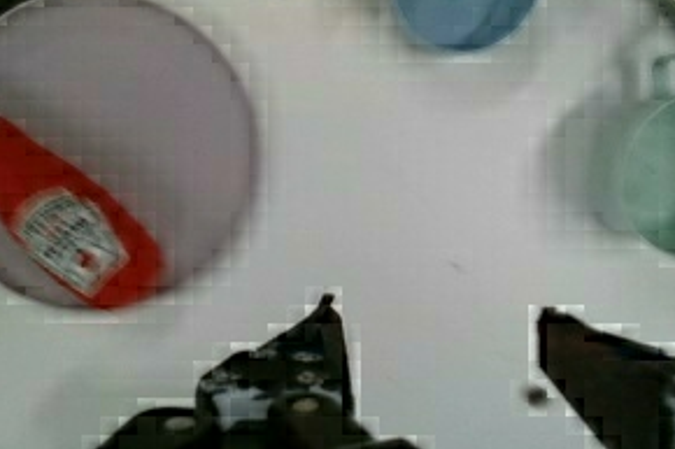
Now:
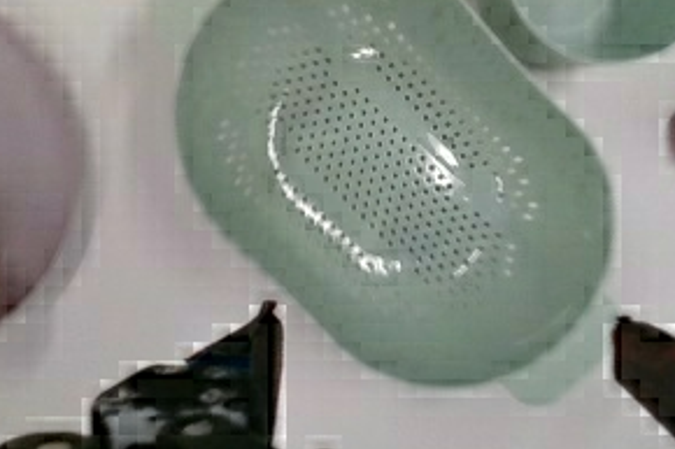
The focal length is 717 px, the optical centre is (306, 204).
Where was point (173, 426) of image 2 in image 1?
on the gripper
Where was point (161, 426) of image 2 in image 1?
on the gripper
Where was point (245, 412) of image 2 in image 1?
on the gripper
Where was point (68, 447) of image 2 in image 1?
on the gripper
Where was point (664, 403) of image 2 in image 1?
on the gripper
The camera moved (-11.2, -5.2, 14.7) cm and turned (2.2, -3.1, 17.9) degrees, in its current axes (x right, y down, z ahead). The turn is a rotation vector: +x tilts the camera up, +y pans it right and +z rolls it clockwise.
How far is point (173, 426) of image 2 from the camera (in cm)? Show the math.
In image 1: it moves with the camera, so can't triangulate
Estimated depth: about 10.5 cm
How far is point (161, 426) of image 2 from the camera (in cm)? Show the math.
In image 1: it moves with the camera, so can't triangulate
Estimated depth: about 10.7 cm
